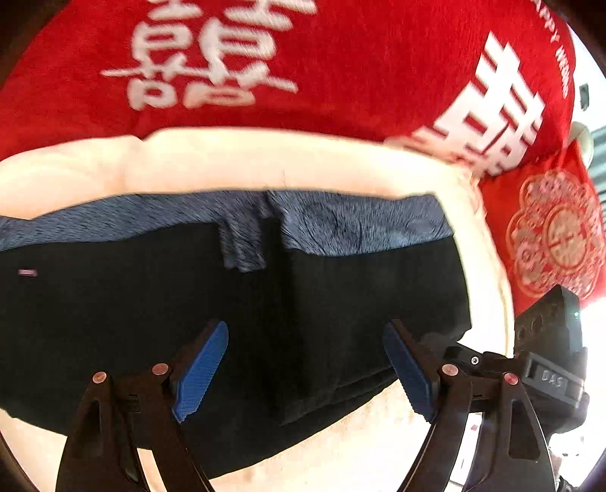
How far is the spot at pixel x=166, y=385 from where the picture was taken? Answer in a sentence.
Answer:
Its depth is about 6 centimeters.
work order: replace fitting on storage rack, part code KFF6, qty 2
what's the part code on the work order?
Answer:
KFF6
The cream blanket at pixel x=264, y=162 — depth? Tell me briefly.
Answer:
Estimated at 23 centimeters.
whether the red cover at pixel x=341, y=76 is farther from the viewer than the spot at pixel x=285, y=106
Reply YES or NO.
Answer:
NO
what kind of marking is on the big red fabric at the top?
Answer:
it has large white chinese-style characters on it.
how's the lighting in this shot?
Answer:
it's bright, with the right edge looking washed out.
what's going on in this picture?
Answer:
a two-fingered gripper is held over a folded black garment with a grey band, lying on cream fabric next to red cushions with decorative designs.
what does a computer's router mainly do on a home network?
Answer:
passes data between devices and the internet
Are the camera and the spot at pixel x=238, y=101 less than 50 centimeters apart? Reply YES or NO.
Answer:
YES
